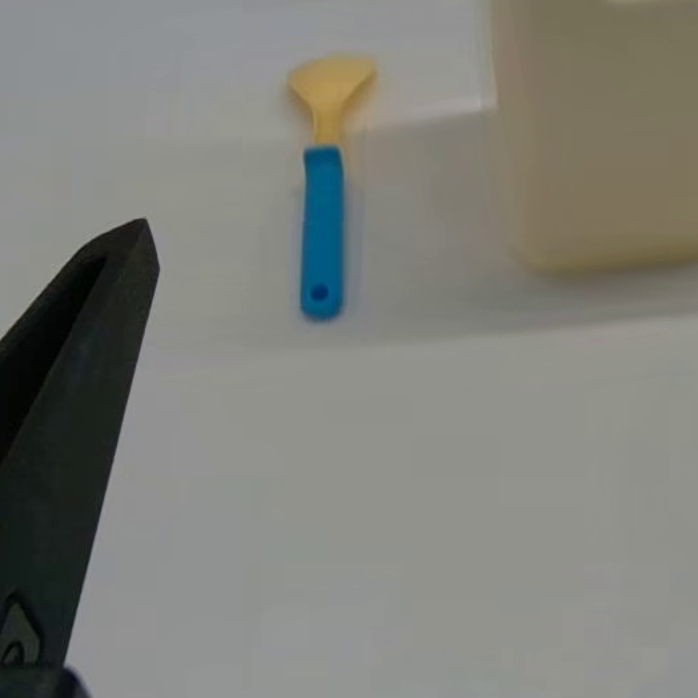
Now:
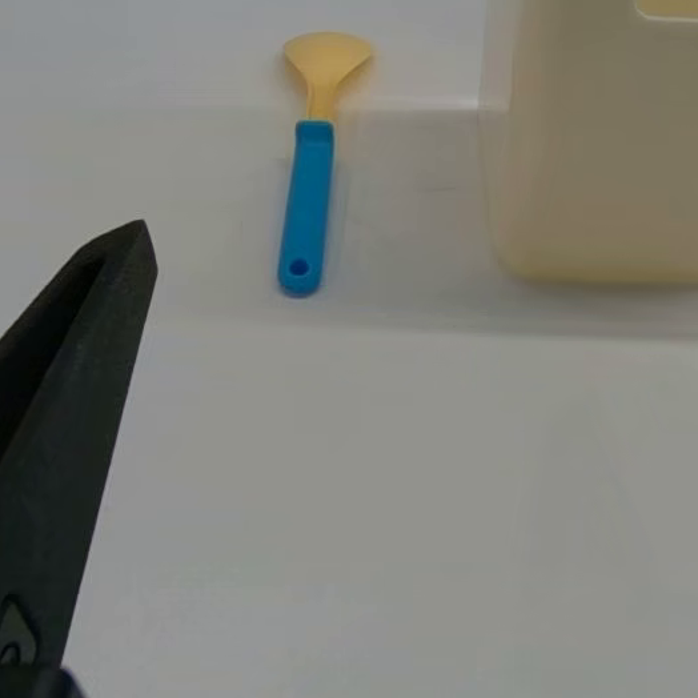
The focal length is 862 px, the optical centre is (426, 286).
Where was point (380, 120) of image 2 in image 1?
[387, 134]
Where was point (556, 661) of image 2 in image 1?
[604, 650]
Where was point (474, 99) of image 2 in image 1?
[477, 98]
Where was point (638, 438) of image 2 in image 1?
[669, 417]
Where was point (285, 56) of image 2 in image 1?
[289, 86]
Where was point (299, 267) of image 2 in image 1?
[319, 292]
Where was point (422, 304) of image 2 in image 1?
[443, 311]
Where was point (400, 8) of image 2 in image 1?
[396, 20]
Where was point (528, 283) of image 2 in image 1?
[546, 275]
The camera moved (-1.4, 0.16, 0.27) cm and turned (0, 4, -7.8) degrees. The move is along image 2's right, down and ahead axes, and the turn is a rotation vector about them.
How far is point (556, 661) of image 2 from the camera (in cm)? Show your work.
Match in image 1: (604, 650)
Lens distortion: small
Corrected for the turn = (604, 650) rotated by (0, -4, 7.8) degrees = (492, 663)
Parallax in x = 492 - 556 = -64 px
Pixels from centre = 492 - 426 = 66 px
Depth = (focal length · move right - pixels from centre · move ahead) / parallax = (862 · (-1.4) - 66 · 0.27) / (-64) = (-1206.8 - 17.82) / (-64) = -1224.62 / (-64) = 19.1 cm
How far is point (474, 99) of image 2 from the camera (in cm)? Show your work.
Match in image 1: (477, 98)
Lens distortion: small
Corrected for the turn = (477, 98) rotated by (0, -4, 7.8) degrees = (442, 103)
Parallax in x = 442 - 474 = -32 px
Pixels from centre = 442 - 426 = 16 px
Depth = (focal length · move right - pixels from centre · move ahead) / parallax = (862 · (-1.4) - 16 · 0.27) / (-32) = (-1206.8 - 4.32) / (-32) = -1211.12 / (-32) = 37.8 cm
